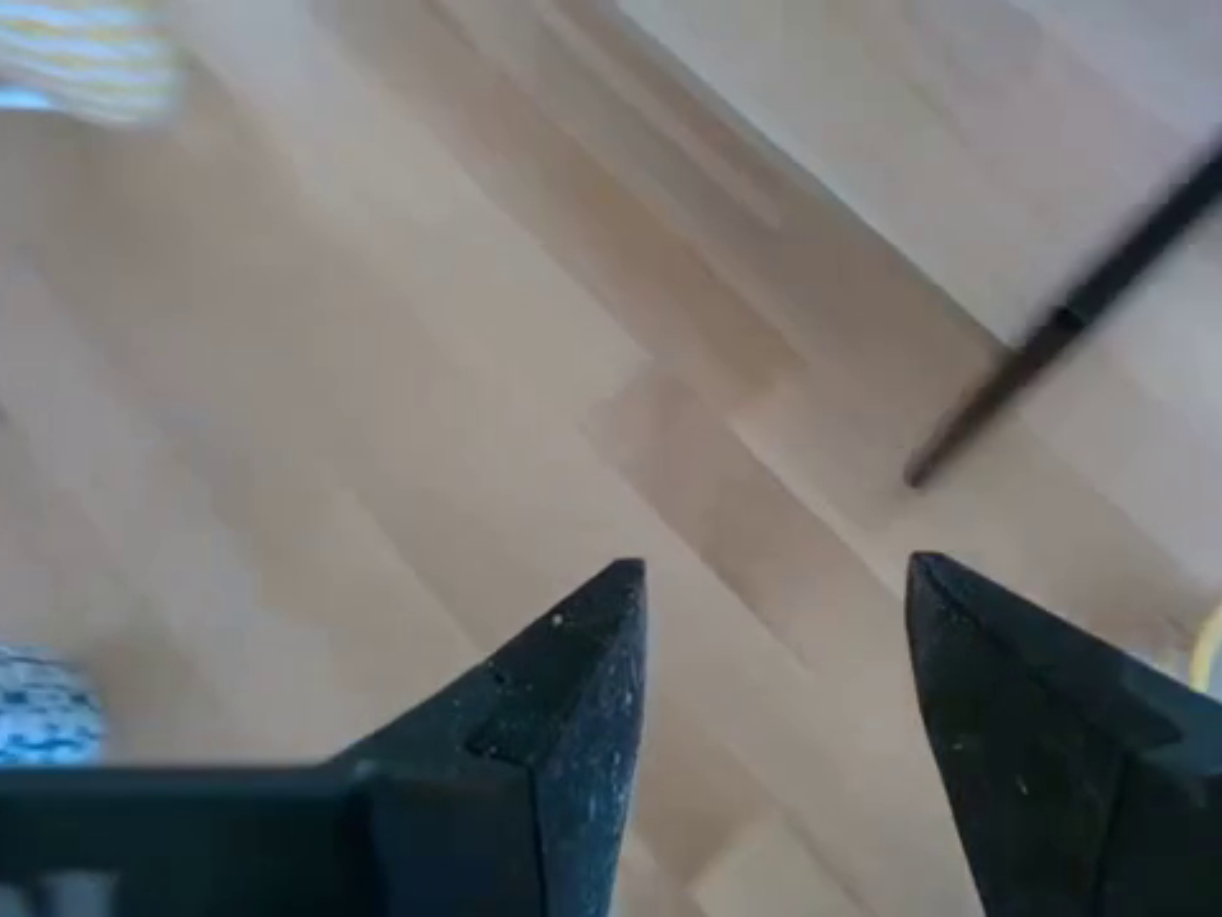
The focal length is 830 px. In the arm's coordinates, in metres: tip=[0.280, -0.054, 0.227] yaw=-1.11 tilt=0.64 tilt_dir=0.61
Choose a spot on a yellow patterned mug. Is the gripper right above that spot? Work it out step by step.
Yellow patterned mug: pixel (85, 59)
Going straight down, the gripper lands at: (788, 662)
Error right in the picture ≈ -0.309 m
Error up in the picture ≈ 0.259 m
Picture right, in the arm's axes = (cos(yaw), sin(yaw)) = (cos(-1.11), sin(-1.11)) = (0.445, -0.896)
Picture up, in the arm's axes = (-sin(yaw), cos(yaw)) = (0.896, 0.445)
Move = error right × picture right + error up × picture up = -0.309 × (0.445, -0.896) + 0.259 × (0.896, 0.445) = (0.095, 0.392) m
New position = tip + move = (0.280, -0.054) + (0.095, 0.392) = (0.375, 0.338) m
Distance to move = √(0.095² + 0.392²) = 0.403 m
Lined up (within 0.02 m)? 0.403 ≥ 0.02, so no
